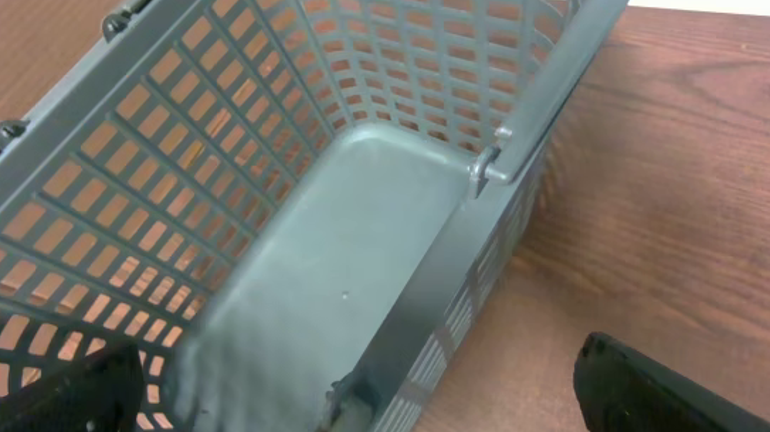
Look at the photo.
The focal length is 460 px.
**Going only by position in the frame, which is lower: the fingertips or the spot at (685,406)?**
The spot at (685,406)

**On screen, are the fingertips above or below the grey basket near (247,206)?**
Below

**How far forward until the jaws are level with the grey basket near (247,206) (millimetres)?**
339 millimetres

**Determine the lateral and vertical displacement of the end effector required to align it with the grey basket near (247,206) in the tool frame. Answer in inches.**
Left by 4.3 inches; down by 5.6 inches

